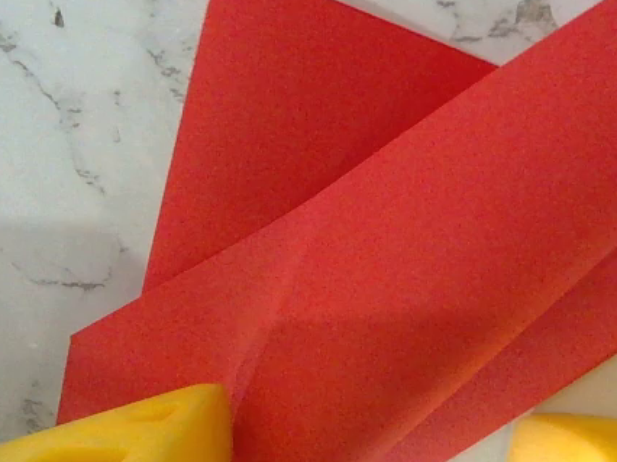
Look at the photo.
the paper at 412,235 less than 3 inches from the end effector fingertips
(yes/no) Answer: yes
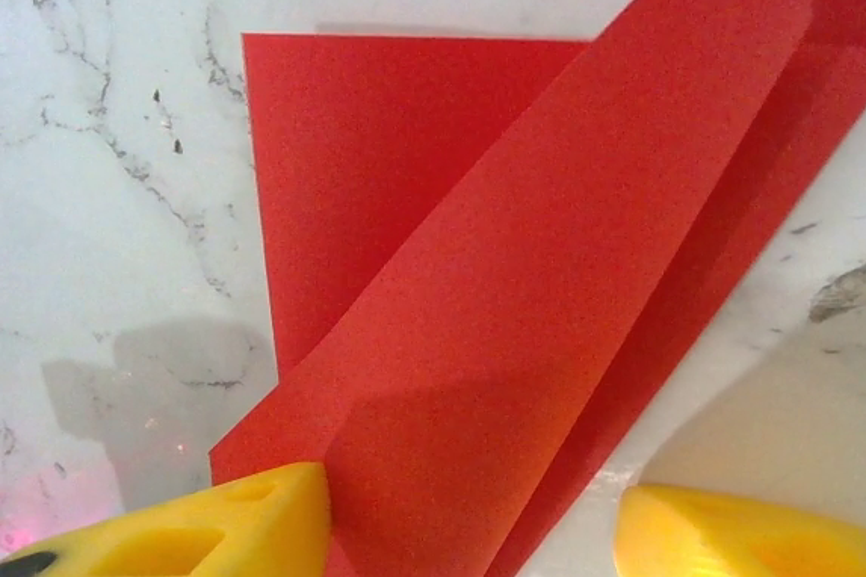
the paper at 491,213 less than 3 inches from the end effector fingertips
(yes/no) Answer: yes
